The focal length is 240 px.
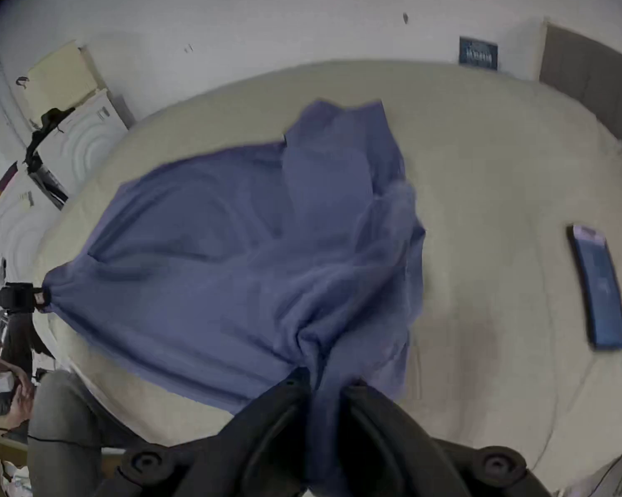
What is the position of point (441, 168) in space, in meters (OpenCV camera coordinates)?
(0.157, -0.101, 0.250)

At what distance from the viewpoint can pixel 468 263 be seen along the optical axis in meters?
0.18

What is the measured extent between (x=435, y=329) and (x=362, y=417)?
122 mm

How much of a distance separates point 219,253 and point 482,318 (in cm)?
25.1

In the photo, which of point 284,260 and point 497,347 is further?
point 284,260

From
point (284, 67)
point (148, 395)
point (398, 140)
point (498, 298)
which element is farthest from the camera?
point (284, 67)

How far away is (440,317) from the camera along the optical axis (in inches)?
6.26

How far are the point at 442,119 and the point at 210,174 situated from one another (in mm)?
383

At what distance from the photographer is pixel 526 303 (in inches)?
5.58

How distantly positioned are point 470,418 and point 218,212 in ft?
1.05

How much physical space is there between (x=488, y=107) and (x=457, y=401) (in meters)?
0.52

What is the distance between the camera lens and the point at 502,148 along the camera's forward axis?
25.3 centimetres

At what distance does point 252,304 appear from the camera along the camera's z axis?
0.20 metres

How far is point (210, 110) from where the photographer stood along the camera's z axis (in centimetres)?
61.8

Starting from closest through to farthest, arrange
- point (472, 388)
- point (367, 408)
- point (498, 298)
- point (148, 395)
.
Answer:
point (367, 408), point (472, 388), point (498, 298), point (148, 395)

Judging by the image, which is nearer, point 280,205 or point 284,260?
point 284,260

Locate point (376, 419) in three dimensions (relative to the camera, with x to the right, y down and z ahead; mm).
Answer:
(20, 52, 58)

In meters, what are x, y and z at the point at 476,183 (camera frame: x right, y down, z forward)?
(0.192, -0.080, 0.226)

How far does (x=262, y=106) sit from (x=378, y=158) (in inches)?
15.23

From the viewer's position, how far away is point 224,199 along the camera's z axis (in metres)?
0.28

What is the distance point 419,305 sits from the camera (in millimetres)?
169

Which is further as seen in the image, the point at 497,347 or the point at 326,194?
the point at 326,194

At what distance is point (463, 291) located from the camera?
0.17 metres
